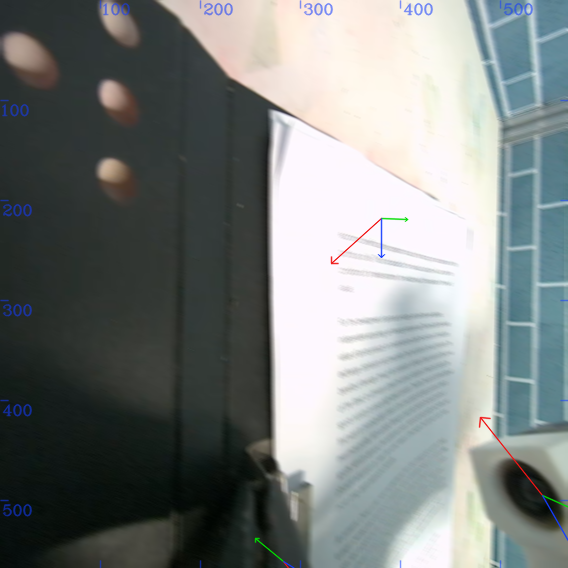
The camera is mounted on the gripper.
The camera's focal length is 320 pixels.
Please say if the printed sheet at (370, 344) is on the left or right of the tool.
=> right
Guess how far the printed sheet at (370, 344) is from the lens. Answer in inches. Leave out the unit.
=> 6.1
